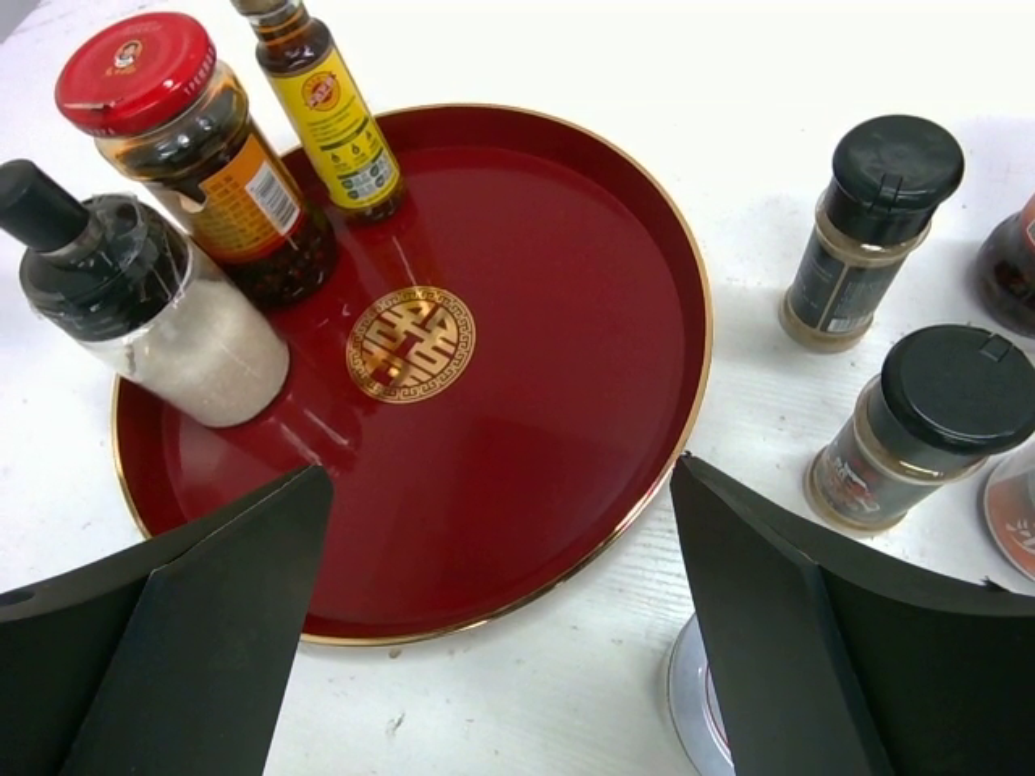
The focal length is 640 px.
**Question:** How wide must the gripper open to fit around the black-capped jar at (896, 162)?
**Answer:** Maybe 37mm.

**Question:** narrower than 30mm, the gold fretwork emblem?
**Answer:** no

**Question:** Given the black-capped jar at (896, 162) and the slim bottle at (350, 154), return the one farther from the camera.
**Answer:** The slim bottle, I'd say.

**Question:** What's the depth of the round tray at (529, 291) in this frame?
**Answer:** Maybe 335mm.

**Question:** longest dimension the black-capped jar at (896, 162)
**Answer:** It measures roughly 105mm.

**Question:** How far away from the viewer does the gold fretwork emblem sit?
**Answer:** Around 332mm.

